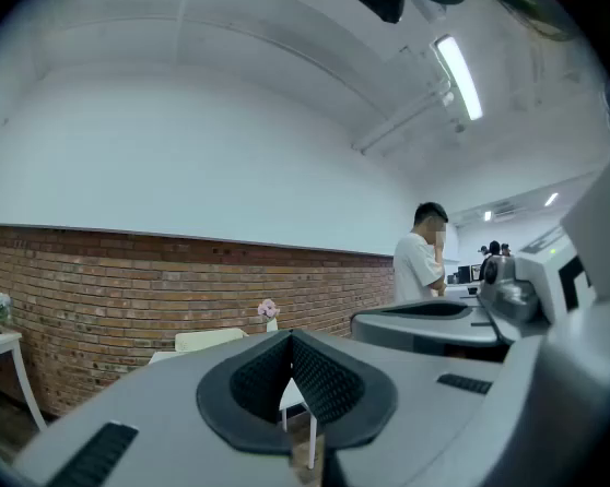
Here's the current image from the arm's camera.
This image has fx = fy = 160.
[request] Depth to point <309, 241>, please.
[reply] 1.227 meters
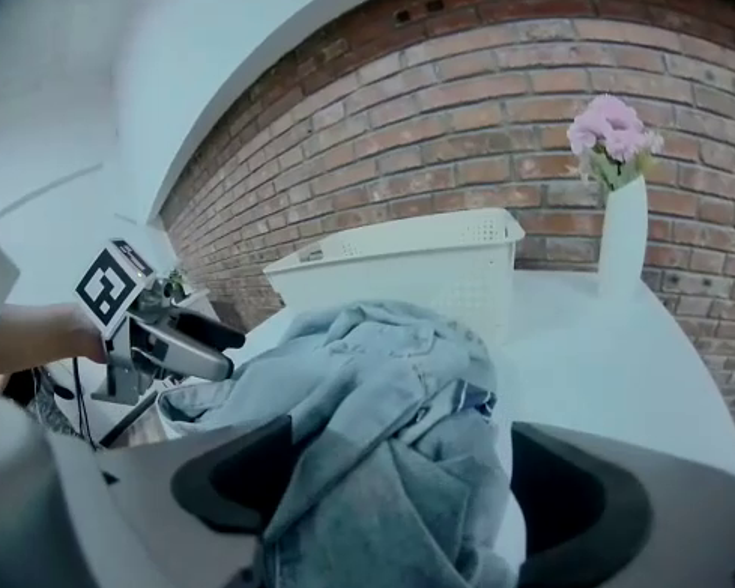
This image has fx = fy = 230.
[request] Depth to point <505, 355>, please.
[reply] 0.242 meters
